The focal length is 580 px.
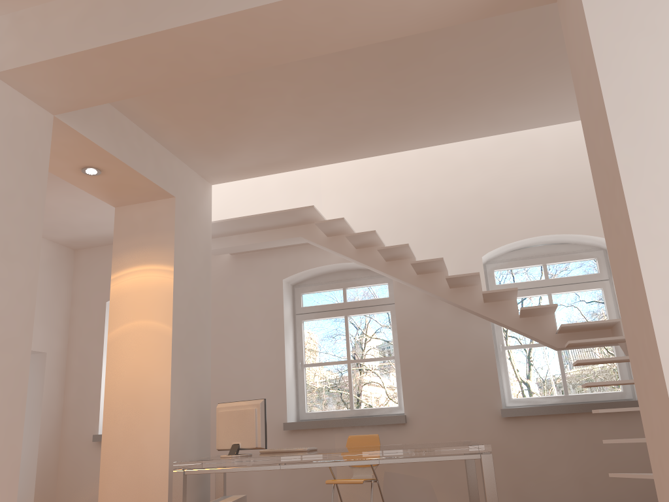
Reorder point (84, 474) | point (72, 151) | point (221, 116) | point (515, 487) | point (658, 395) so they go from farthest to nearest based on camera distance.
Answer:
point (84, 474) > point (515, 487) > point (221, 116) > point (72, 151) > point (658, 395)

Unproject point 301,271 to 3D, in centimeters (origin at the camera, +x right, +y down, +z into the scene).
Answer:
(-39, 24, 680)

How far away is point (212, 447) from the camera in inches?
257

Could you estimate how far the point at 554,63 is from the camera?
4.28m

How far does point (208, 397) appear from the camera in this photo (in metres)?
5.34

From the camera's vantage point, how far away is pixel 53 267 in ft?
24.1

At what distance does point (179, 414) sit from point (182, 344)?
0.58 meters

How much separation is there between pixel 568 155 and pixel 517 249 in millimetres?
1149

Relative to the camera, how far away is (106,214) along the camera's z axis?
6.60 metres

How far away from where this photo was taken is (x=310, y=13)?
303 centimetres

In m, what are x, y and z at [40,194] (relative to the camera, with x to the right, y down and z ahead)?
(-1.83, -0.35, 3.62)

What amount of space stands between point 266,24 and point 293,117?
1.72 metres

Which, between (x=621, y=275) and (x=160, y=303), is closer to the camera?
(x=621, y=275)

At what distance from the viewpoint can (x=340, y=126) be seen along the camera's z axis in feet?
16.4

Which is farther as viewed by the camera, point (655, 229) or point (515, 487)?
point (515, 487)

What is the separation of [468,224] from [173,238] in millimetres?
3181

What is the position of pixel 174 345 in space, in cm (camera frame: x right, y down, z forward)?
(-135, 80, 490)

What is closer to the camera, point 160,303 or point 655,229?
point 655,229

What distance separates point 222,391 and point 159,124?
3261 mm

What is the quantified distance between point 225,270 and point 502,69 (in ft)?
13.5

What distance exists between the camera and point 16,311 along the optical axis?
10.9 ft

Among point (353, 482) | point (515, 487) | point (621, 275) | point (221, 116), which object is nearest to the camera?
point (621, 275)

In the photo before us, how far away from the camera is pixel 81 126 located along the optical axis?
4.09 meters
